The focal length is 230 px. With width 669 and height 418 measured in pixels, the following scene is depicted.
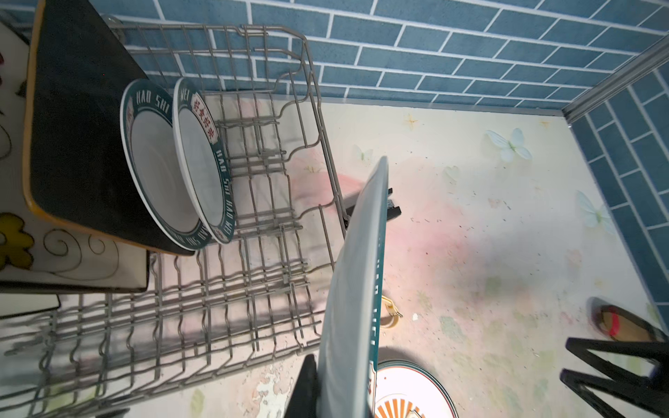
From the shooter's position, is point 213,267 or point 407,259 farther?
point 407,259

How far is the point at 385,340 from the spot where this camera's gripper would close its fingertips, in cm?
30.0

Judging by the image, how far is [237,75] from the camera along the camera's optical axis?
422 millimetres

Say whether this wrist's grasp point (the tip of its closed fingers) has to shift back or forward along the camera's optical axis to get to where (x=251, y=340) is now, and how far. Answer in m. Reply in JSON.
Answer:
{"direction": "forward", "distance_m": 0.207}

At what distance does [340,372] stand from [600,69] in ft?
2.79

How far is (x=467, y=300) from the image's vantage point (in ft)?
1.32

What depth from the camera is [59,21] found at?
0.618 ft

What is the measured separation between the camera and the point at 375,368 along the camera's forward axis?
74 millimetres

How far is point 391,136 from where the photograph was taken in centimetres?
47.0

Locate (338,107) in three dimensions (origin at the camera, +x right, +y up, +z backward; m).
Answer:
(0.021, 0.216, -0.466)

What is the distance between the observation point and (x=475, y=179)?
48.1 centimetres

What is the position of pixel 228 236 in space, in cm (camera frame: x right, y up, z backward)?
(-12.6, -1.6, -29.9)

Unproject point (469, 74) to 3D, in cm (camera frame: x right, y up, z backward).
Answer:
(30.2, 29.6, -49.6)

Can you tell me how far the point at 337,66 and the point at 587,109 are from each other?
0.68 metres

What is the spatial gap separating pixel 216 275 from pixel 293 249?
4.53 inches

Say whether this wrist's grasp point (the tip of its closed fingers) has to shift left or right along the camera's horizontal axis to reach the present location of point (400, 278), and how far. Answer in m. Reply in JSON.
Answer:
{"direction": "right", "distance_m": 0.122}

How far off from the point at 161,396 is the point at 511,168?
2.345 feet

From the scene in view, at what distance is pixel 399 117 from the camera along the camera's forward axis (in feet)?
1.60

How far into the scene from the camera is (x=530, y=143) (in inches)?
21.42

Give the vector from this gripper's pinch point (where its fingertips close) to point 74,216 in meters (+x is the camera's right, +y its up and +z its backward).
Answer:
(-0.187, 0.056, -0.078)

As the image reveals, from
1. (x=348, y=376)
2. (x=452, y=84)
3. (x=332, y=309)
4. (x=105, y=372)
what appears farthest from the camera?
(x=452, y=84)

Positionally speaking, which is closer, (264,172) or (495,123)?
(264,172)

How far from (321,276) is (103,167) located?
27.6 centimetres

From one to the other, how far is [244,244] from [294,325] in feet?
0.45

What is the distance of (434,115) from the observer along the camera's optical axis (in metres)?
0.51

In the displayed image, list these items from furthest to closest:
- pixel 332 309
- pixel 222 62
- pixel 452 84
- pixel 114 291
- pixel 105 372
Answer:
pixel 452 84, pixel 222 62, pixel 105 372, pixel 114 291, pixel 332 309
